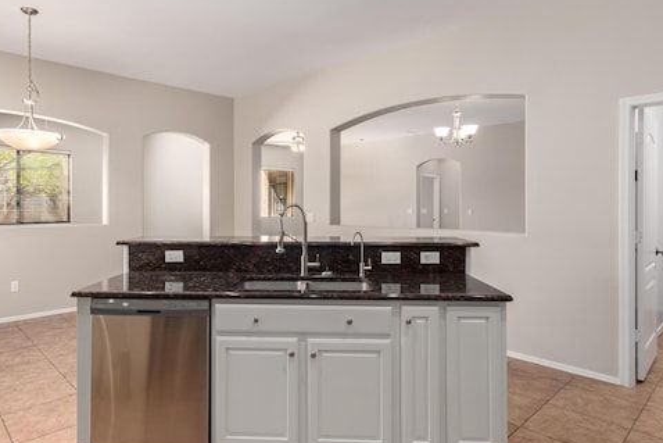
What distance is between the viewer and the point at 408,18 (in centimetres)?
369

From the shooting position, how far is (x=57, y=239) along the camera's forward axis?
15.5ft

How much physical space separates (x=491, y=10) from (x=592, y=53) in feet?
2.84

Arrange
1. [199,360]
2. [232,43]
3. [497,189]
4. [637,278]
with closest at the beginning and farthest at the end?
[199,360], [637,278], [232,43], [497,189]

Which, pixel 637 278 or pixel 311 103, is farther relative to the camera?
pixel 311 103

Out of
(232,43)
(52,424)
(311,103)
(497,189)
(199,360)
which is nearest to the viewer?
(199,360)

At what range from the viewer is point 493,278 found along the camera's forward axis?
153 inches

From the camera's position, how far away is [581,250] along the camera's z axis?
11.2 ft

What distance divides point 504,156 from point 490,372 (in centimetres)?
662

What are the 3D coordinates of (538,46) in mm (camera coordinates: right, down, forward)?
(1703, -1456, 3539)

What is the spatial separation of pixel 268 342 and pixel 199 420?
53 cm

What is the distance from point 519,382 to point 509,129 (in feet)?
18.8

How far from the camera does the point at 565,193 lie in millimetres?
3479

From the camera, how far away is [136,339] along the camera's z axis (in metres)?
2.05

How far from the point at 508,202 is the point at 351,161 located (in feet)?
12.6

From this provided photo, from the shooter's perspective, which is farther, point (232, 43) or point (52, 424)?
point (232, 43)

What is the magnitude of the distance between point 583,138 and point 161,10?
3563 mm

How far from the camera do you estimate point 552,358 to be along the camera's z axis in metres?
3.60

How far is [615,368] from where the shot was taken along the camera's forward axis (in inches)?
130

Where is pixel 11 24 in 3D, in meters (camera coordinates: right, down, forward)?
(-2.92, -1.80, 3.50)

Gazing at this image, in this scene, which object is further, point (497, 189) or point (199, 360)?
point (497, 189)

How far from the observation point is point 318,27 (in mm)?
3816

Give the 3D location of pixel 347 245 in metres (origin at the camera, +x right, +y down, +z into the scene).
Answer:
(0.09, 0.14, 2.63)
